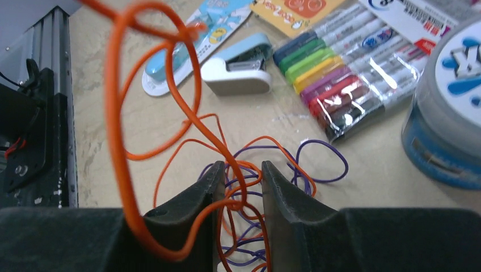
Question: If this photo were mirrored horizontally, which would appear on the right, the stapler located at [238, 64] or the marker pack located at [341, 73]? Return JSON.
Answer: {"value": "the stapler"}

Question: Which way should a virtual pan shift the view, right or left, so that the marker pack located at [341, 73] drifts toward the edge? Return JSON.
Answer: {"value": "left"}

